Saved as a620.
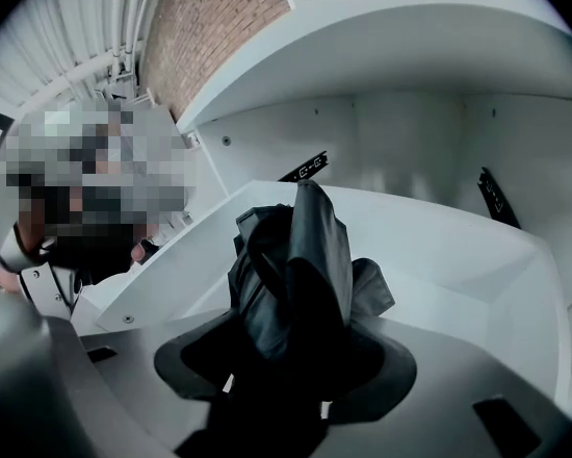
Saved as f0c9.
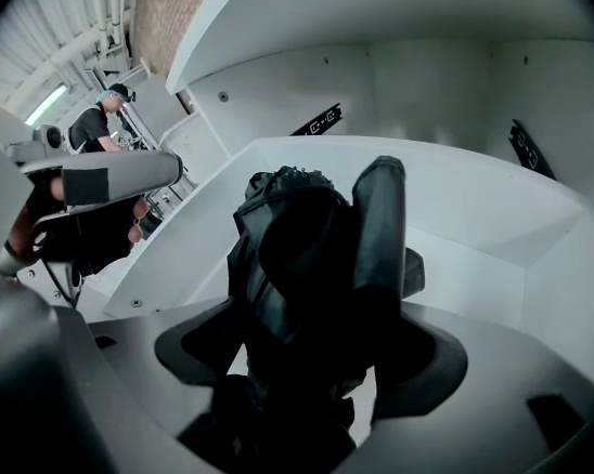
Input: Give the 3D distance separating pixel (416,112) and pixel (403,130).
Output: about 85 mm
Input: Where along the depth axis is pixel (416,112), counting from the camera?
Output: about 372 mm
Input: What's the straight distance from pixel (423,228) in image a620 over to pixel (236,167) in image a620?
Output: about 251 mm
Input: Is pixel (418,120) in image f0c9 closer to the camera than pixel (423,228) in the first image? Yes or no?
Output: no
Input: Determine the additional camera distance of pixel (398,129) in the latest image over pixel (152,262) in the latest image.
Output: about 311 mm
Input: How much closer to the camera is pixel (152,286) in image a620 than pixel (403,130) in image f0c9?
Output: 301 mm
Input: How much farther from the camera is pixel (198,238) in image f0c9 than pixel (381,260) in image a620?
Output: 34 mm
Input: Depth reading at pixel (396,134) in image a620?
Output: about 439 mm
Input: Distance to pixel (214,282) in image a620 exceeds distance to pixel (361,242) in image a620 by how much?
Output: about 55 mm
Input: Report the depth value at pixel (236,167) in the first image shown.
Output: about 237 mm
